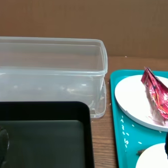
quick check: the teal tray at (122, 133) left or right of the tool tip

right

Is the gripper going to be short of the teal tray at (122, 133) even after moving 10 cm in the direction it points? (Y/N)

Y.

